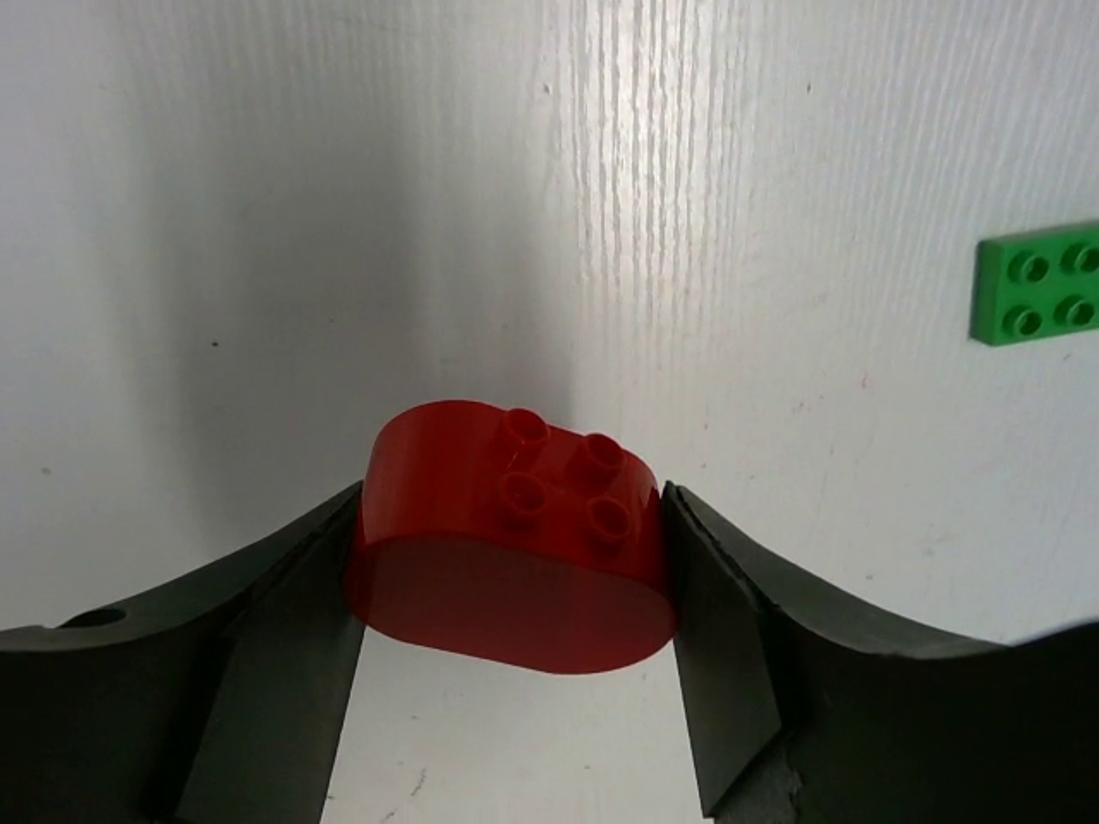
### If a radar at the camera scanned the scene, which of the rounded red brick seen at (507, 541) or the green flat brick seen at (1038, 285) would give the longer echo delay?
the green flat brick

### If x-coordinates increased from the right edge toward the left edge, would the rounded red brick seen at (507, 541) have a higher x-coordinate than the green flat brick seen at (1038, 285)?
yes

### Seen from the camera, does reaching the rounded red brick seen at (507, 541) from its left put the hand between the green flat brick seen at (1038, 285) and the rounded red brick seen at (507, 541)?
no

### Of the rounded red brick seen at (507, 541) and the green flat brick seen at (1038, 285), is the rounded red brick seen at (507, 541) the one that isn't nearer the camera?
no

